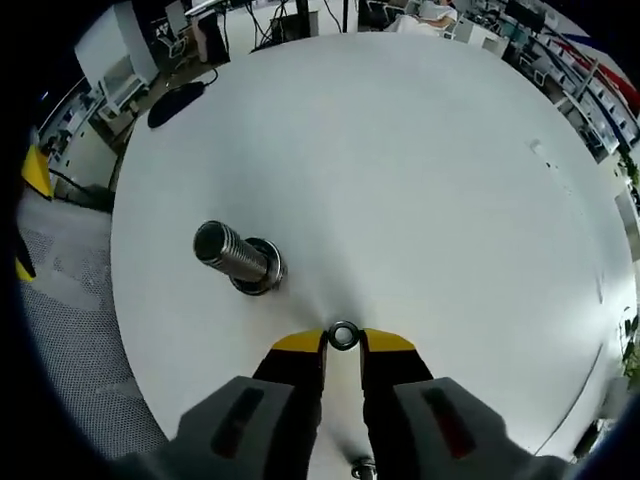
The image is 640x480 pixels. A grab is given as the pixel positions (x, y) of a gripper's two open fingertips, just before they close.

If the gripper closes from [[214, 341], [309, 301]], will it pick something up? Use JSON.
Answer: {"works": false, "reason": "misses"}

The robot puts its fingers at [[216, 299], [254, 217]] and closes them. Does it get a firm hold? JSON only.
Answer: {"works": true}

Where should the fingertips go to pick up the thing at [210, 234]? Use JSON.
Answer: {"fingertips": [[205, 294], [279, 220]]}

